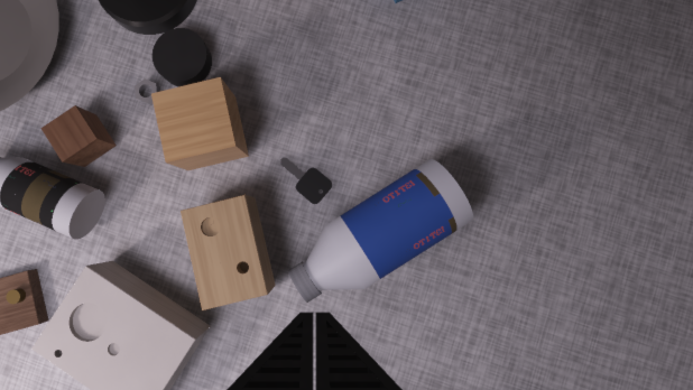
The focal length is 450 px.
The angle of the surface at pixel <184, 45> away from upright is 90 deg.
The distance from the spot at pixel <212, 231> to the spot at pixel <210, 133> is 7.6 centimeters.
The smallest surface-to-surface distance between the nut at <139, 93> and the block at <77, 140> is 4.0 centimeters.
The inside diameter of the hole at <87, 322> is 3.0 centimeters.
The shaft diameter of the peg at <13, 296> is 1.2 centimeters.
